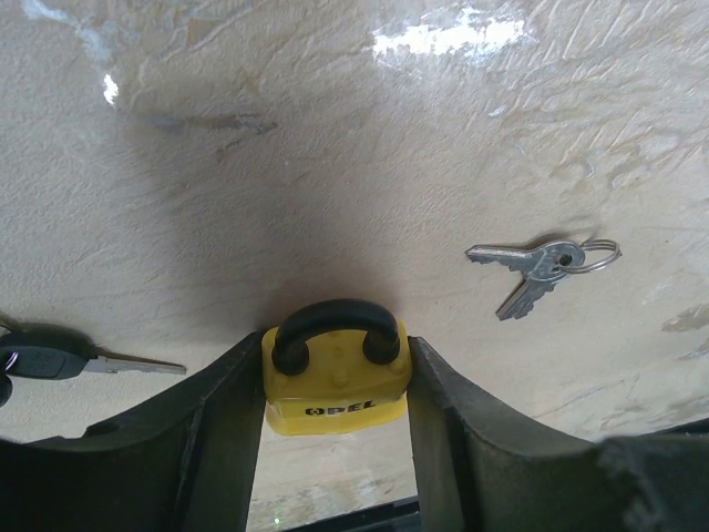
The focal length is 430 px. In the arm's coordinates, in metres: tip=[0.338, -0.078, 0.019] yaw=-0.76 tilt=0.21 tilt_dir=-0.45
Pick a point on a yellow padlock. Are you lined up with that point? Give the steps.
Yellow padlock: pixel (338, 357)
Where the gripper would land: (337, 340)
Error right in the image: about -0.002 m
Error up in the image: about 0.012 m (measured parallel to the ground, though from here the point appears below the landing spot)
Image right, in the arm's axes = (cos(yaw), sin(yaw)) = (cos(-0.76), sin(-0.76)) = (0.725, -0.689)
Image up, in the arm's axes = (-sin(yaw), cos(yaw)) = (0.689, 0.725)
Move = error right * image right + error up * image up = -0.002 * (0.725, -0.689) + 0.012 * (0.689, 0.725) = (0.007, 0.010) m
Target = tip + move = (0.338, -0.078) + (0.007, 0.010) = (0.345, -0.068) m
Distance to move = sqrt(0.007^2 + 0.010^2) = 0.012 m
Lined up (within 0.02 m)? 0.012 < 0.02, so yes
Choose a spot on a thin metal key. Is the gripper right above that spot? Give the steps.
Thin metal key: pixel (540, 265)
Where the gripper would land: (337, 340)
Error right in the image: about 0.073 m
Error up in the image: about 0.018 m
Image right, in the arm's axes = (cos(yaw), sin(yaw)) = (cos(-0.76), sin(-0.76)) = (0.725, -0.689)
Image up, in the arm's axes = (-sin(yaw), cos(yaw)) = (0.689, 0.725)
Move = error right * image right + error up * image up = 0.073 * (0.725, -0.689) + 0.018 * (0.689, 0.725) = (0.065, -0.037) m
Target = tip + move = (0.338, -0.078) + (0.065, -0.037) = (0.403, -0.115) m
Distance to move = sqrt(0.065^2 + (-0.037)^2) = 0.075 m
Lined up (within 0.02 m)? 0.075 >= 0.02, so no
